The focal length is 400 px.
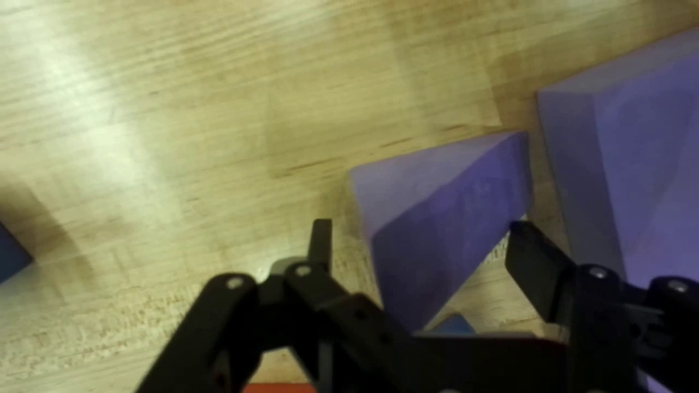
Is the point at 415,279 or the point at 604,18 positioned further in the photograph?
the point at 604,18

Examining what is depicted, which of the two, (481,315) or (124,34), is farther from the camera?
(481,315)

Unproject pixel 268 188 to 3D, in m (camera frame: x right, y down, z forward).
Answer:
(-0.035, -0.003, 0.172)

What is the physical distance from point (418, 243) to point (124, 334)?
15.2 centimetres

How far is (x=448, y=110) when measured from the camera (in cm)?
16.6

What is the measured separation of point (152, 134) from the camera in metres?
0.162

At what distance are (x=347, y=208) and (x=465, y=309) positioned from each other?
0.078m

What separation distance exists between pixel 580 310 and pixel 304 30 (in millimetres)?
130

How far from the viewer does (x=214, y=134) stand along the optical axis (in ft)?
0.536

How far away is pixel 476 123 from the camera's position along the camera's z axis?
6.60 inches

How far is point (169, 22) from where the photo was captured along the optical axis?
0.493 feet

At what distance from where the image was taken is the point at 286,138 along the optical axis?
165 millimetres

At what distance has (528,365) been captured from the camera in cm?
8.5

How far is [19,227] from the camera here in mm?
171

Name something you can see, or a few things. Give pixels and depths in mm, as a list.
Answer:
- purple wedge block (442, 224): 129 mm
- larger purple block (650, 159): 136 mm

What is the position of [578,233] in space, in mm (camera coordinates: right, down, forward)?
(98, 16, 173)

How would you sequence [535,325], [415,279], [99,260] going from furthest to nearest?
[535,325] → [99,260] → [415,279]

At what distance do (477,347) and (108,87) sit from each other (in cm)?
15.9
